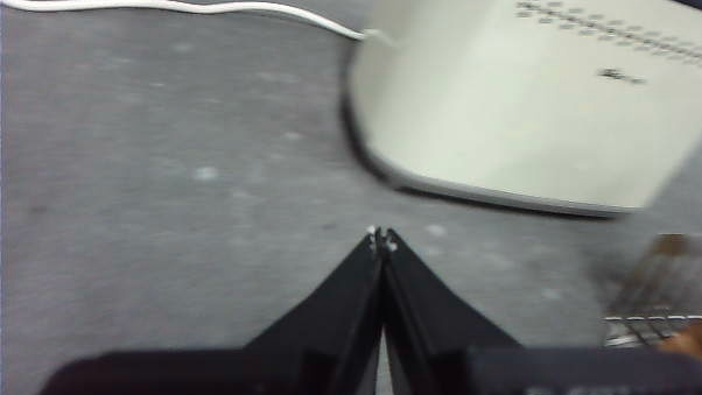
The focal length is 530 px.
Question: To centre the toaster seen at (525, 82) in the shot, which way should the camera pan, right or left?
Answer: right

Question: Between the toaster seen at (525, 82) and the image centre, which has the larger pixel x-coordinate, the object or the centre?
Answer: the object

